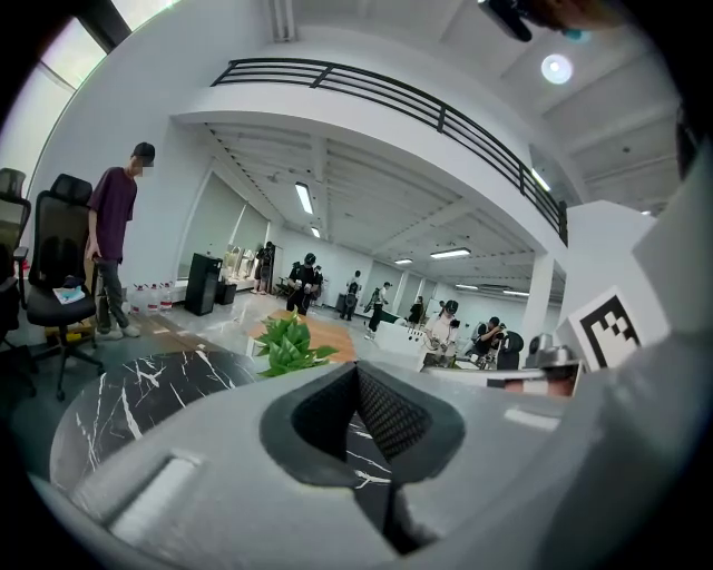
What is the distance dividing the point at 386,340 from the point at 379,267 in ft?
7.33

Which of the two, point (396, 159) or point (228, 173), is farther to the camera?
point (228, 173)

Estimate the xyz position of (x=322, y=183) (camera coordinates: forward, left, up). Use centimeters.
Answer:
(233.8, 52.3, 153.0)

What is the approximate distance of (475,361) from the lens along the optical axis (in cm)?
198.5

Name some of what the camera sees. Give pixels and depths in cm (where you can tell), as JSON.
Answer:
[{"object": "chair", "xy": [56, 278]}, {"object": "plant", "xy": [287, 343], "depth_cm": 39.8}, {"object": "person", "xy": [111, 245]}]

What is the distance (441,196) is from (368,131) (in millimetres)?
1369

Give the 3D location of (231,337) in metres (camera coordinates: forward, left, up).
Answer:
(2.240, 1.989, -0.881)

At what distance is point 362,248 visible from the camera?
5283 millimetres

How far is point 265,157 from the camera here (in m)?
2.21

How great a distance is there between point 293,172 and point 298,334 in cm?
310.6

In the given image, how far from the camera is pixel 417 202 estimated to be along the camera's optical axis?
7.863 feet

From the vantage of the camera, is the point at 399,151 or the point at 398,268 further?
the point at 398,268

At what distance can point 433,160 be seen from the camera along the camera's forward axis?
1284 mm

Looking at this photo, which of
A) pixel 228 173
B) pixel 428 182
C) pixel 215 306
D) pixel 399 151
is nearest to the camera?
pixel 399 151

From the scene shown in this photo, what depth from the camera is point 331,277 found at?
525.8cm

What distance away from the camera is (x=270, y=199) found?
14.088 feet

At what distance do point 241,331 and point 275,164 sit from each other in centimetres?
297.4

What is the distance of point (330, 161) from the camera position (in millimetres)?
2035
